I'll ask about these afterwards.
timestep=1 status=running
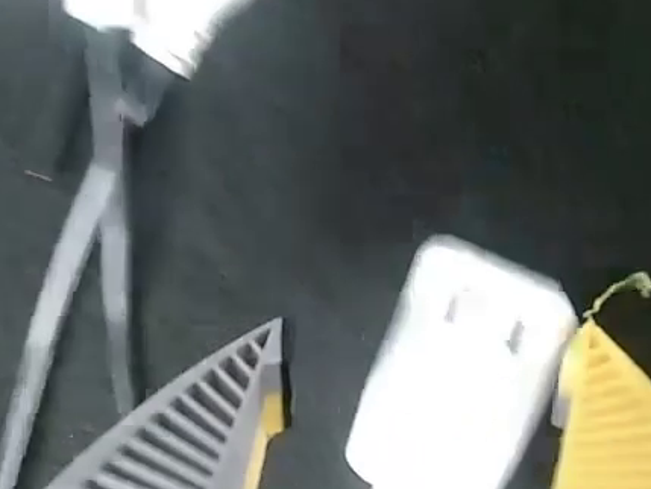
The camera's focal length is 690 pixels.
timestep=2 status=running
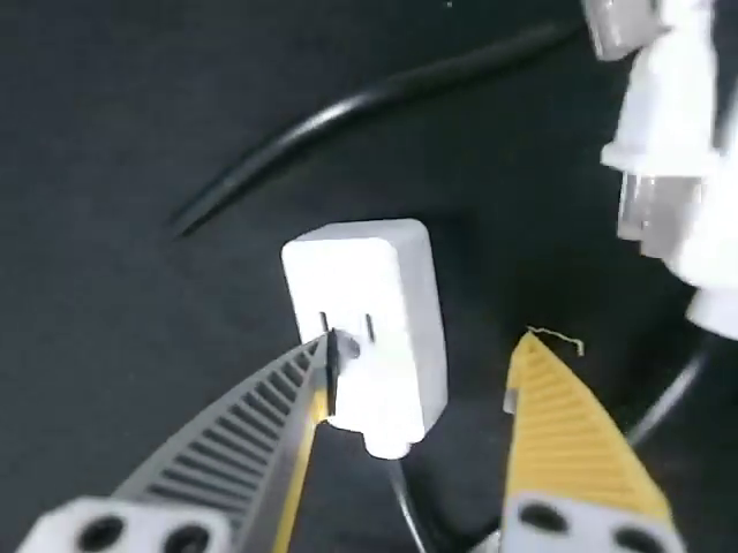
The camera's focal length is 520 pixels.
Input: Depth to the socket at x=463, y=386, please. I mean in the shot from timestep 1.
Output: 13.8 cm
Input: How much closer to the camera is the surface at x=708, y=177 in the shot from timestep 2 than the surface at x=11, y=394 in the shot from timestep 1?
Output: 10.0 cm
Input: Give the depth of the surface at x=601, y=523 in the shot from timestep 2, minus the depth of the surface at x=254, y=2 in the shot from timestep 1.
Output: -8.5 cm
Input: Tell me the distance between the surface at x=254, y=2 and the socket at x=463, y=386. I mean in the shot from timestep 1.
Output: 9.6 cm
